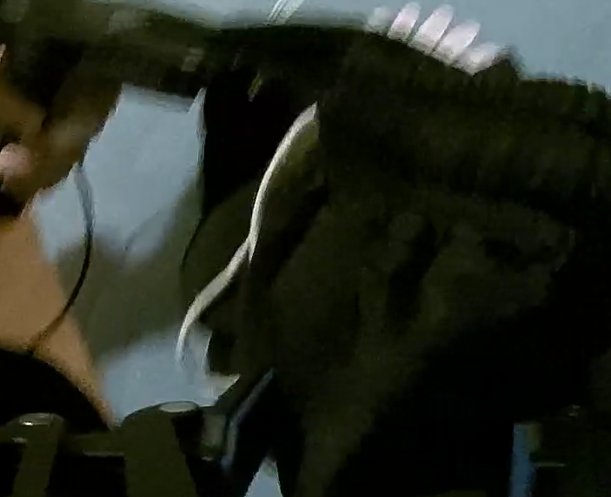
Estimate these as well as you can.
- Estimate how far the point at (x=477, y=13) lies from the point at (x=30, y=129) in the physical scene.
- 10.2 inches or so.
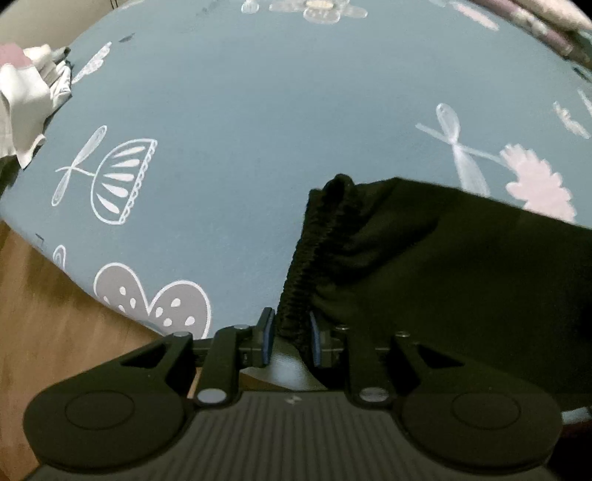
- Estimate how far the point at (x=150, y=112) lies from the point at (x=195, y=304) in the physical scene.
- 9.6 inches or so.
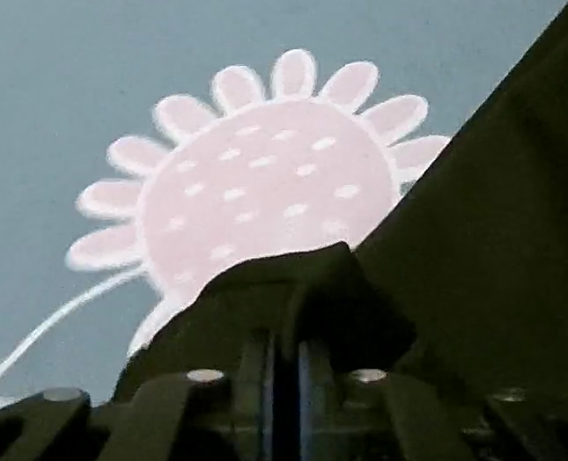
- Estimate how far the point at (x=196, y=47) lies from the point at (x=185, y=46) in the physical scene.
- 0.2 inches or so.
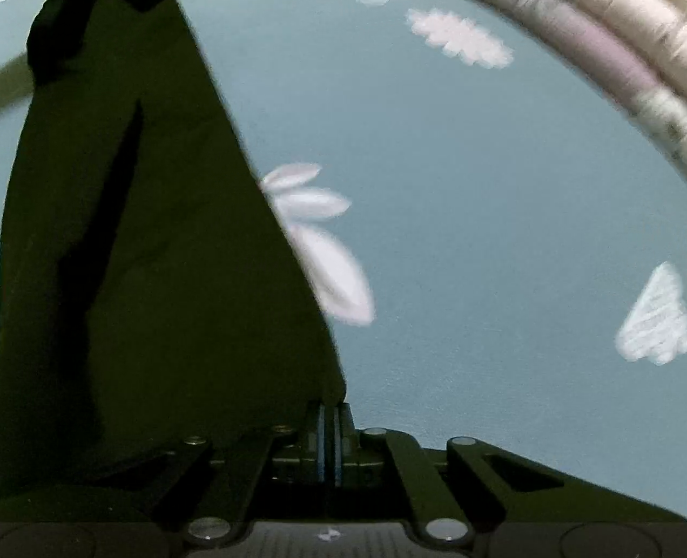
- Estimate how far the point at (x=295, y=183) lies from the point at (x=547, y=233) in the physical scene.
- 7.6 inches or so.
